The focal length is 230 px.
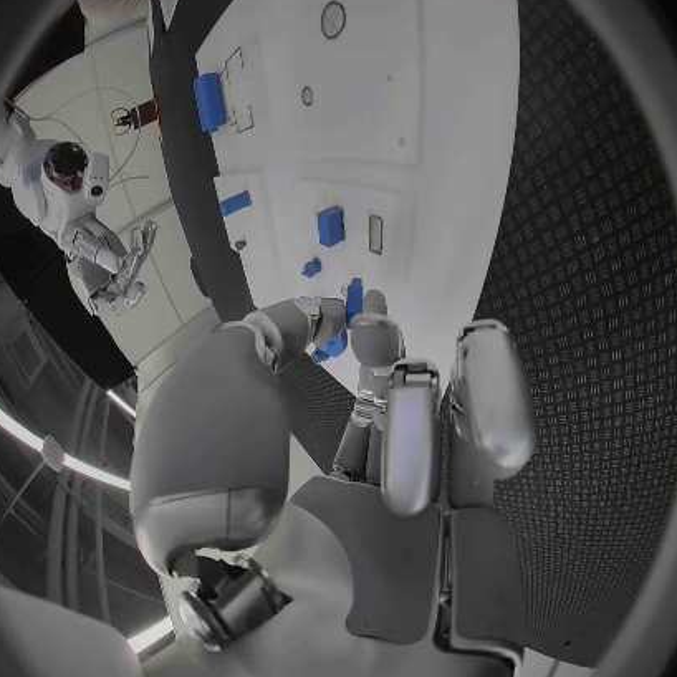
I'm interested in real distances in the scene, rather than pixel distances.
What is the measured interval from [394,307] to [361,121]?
0.113 m

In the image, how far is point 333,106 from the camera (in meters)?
0.124

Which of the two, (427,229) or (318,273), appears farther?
(318,273)

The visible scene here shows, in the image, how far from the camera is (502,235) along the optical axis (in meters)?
0.105

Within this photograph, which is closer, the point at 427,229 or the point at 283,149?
the point at 427,229

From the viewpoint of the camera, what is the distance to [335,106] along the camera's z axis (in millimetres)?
123

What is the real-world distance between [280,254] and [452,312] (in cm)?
21.5

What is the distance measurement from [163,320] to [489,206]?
9.339 ft

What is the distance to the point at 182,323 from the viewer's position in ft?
7.636

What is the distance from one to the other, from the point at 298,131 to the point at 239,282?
40.5 centimetres

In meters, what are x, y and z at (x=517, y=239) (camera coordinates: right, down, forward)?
(0.100, -0.045, 0.099)

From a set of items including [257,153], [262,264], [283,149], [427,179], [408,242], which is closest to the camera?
[427,179]

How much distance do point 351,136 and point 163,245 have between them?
2298 mm

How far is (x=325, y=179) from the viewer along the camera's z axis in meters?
0.168

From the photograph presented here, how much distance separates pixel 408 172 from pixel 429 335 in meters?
0.095

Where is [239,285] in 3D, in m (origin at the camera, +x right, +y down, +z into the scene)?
(-0.242, -0.106, 0.515)

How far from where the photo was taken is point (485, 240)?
10.7 centimetres

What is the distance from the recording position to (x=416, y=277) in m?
0.153

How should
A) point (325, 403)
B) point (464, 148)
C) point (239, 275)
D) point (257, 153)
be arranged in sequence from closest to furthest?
1. point (464, 148)
2. point (257, 153)
3. point (325, 403)
4. point (239, 275)

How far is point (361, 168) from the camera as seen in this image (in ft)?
0.461

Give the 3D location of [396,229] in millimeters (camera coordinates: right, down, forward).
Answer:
(38, -57, 139)

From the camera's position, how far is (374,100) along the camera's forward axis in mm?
105

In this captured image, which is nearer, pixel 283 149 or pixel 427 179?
pixel 427 179
